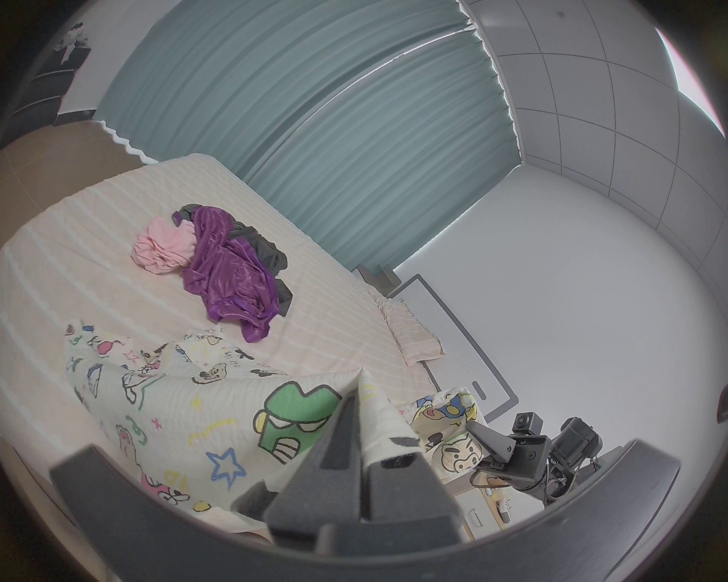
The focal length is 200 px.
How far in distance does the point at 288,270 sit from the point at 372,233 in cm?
126.8

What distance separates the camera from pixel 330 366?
594 mm

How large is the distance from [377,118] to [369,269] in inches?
58.41

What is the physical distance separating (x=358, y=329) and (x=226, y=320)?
2.196 ft

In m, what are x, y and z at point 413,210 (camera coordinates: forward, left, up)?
(1.848, -0.513, 0.815)

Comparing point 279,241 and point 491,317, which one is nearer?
point 279,241

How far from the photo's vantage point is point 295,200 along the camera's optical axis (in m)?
1.447

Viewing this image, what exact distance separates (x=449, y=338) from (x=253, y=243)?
1.482m

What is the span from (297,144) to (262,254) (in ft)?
3.795

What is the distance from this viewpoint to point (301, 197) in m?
1.447

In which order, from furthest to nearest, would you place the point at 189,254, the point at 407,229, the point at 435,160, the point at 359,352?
1. the point at 407,229
2. the point at 435,160
3. the point at 359,352
4. the point at 189,254

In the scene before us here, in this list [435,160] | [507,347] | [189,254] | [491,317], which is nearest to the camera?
[189,254]

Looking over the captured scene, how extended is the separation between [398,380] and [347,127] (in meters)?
1.713

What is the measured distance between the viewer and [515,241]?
1.477 m

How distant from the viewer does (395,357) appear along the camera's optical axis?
1.105 meters

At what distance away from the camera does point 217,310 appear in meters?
0.350

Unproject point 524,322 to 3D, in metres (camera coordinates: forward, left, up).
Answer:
(1.161, -1.171, -0.228)

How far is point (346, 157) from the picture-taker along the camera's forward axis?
1.344 meters

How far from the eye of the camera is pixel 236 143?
40.09 inches

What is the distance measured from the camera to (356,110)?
3.666 ft

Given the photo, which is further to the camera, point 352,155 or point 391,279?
point 391,279

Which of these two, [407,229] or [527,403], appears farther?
[407,229]

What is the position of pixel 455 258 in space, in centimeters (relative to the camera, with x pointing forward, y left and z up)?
(181.4, -91.8, 32.4)
